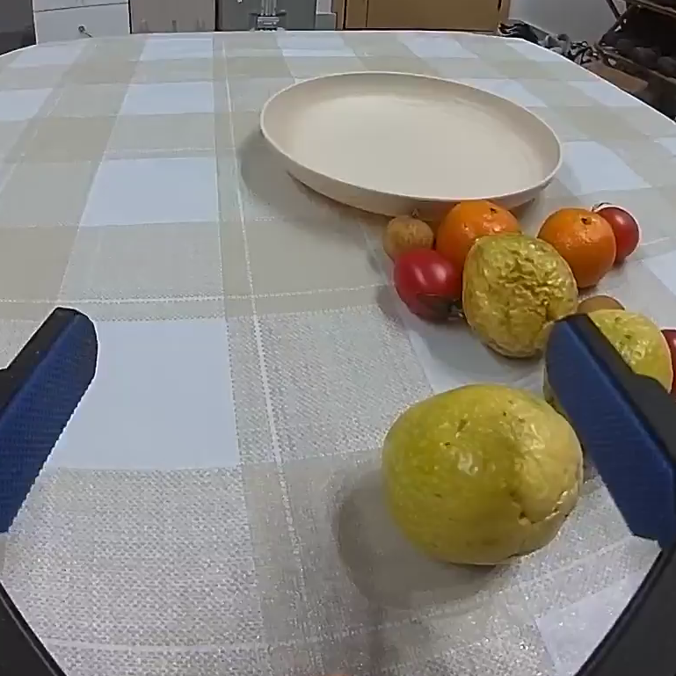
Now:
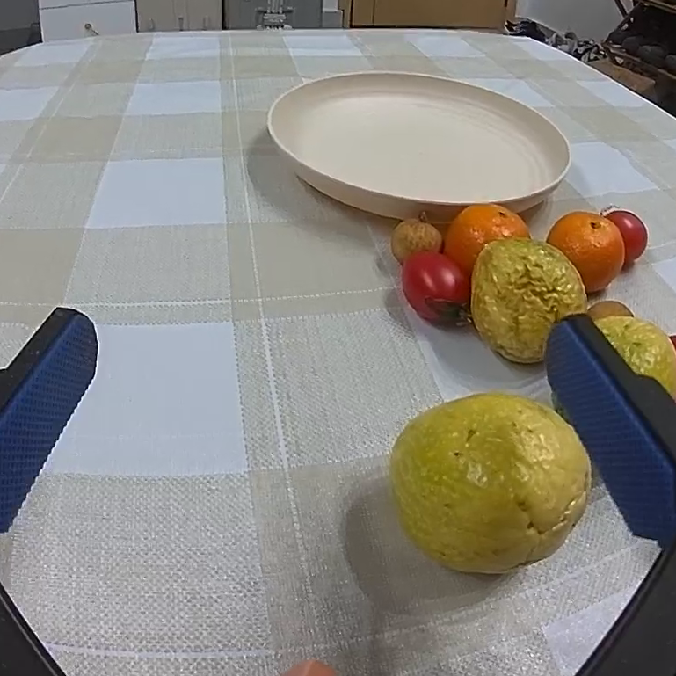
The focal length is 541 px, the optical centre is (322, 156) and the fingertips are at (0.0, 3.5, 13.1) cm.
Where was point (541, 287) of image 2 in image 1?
[532, 280]
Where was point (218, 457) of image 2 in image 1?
[211, 451]
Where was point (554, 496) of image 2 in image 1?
[546, 486]
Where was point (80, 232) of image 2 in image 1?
[74, 230]
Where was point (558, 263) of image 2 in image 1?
[549, 257]
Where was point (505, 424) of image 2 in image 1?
[496, 414]
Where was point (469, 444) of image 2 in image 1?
[460, 434]
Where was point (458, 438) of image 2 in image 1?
[449, 428]
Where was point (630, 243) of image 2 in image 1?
[622, 239]
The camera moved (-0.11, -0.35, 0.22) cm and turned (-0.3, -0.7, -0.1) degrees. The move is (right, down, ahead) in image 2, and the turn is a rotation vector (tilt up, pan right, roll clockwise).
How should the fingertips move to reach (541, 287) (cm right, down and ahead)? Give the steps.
Same point in image 1: (532, 280)
Lens distortion: too large to triangulate
Estimated depth ≈ 22.3 cm
Right of the camera ≈ 9.8 cm
Down from the camera ≈ 5.8 cm
Offset = (right, down, depth) − fingertips = (9.8, 5.8, 22.3) − (0.0, 3.5, 13.1) = (9.8, 2.3, 9.2) cm
Between the fingers? no
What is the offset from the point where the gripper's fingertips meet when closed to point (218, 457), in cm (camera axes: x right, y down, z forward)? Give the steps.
Same point in image 1: (211, 451)
Lens distortion: too large to triangulate
Estimated depth ≈ 19.1 cm
Right of the camera ≈ -4.2 cm
Down from the camera ≈ 12.1 cm
Offset = (right, down, depth) − fingertips = (-4.2, 12.1, 19.1) − (0.0, 3.5, 13.1) = (-4.2, 8.6, 6.0) cm
Between the fingers? no
